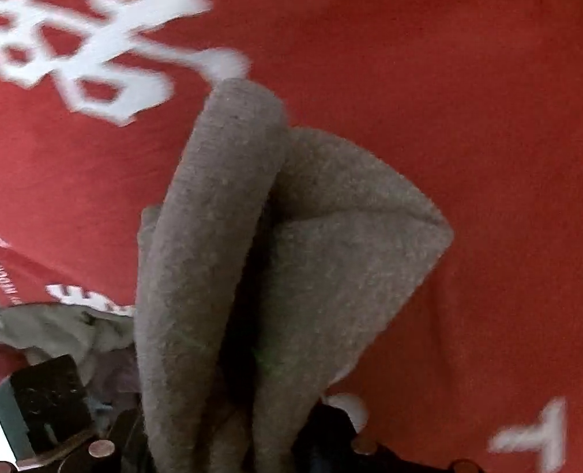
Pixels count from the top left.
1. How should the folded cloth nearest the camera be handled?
Pinch it firmly by a fold and lift it slowly so it doesn't slip or snag.
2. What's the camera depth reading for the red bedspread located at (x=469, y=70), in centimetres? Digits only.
13.6
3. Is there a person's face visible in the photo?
No, there isn't.
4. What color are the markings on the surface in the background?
The markings are white.
